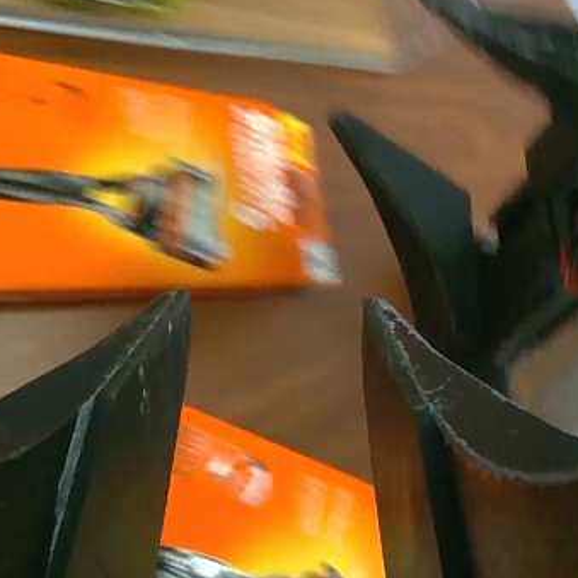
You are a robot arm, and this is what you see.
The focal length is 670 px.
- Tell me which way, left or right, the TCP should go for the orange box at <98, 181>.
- left
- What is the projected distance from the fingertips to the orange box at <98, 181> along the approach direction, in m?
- about 0.113 m
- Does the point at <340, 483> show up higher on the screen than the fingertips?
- no
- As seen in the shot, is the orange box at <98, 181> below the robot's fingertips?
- no
